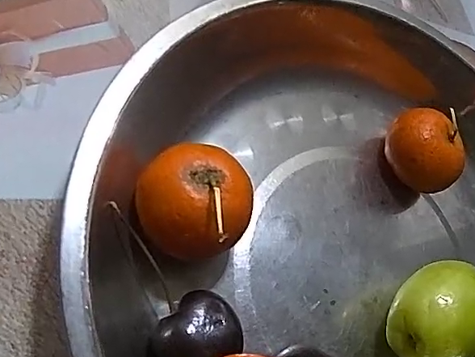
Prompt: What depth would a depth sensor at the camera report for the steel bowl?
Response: About 7.9 inches.

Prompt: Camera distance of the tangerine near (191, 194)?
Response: About 5.6 inches.

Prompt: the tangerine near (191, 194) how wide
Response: About 1.4 inches.

